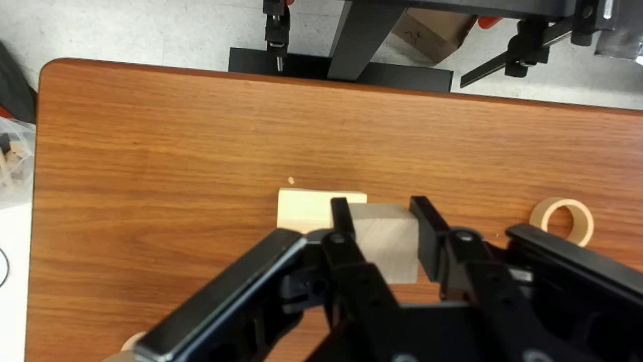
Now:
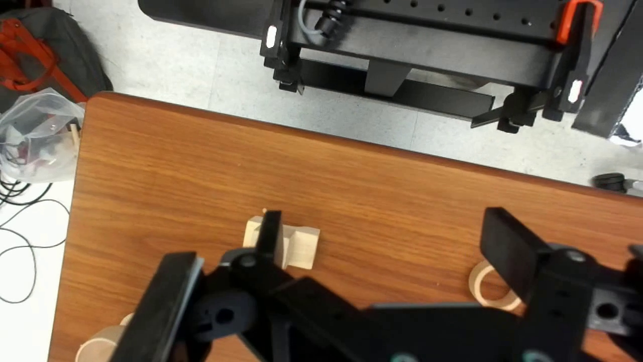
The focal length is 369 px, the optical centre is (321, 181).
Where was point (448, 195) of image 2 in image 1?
[496, 133]
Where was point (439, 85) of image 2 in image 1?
[399, 65]
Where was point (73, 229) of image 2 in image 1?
[40, 238]
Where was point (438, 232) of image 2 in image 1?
[490, 176]
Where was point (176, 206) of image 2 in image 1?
[177, 190]
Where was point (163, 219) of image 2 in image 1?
[162, 209]
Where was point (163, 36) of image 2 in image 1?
[96, 39]
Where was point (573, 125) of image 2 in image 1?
[596, 52]
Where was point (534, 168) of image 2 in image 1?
hidden
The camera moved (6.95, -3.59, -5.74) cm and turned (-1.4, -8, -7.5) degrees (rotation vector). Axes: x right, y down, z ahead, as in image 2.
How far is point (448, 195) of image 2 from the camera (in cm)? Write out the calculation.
Same point in image 1: (496, 133)
Lens distortion: small
With the camera's turn undone = (496, 133) rotated by (1.4, 8, 7.5) degrees = (571, 148)
Shift in x = 571 - 448 = 123 px
Pixels from centre = 571 - 321 = 250 px
Depth = (focal length * move right - pixels from centre * move ahead) / shift = (369 * 6.95 - 250 * (-5.74)) / 123 = (2564.55 - (-1435)) / 123 = 3999.55 / 123 = 32.5 cm
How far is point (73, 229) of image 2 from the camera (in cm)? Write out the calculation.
Same point in image 1: (40, 238)
Lens distortion: small
With the camera's turn undone = (40, 238) rotated by (1.4, 8, 7.5) degrees = (111, 194)
Shift in x = 111 - 73 = 38 px
Pixels from centre = 111 - 321 = -210 px
Depth = (focal length * move right - pixels from centre * move ahead) / shift = (369 * 6.95 - (-210) * (-5.74)) / 38 = (2564.55 - 1205.4) / 38 = 1359.15 / 38 = 35.8 cm
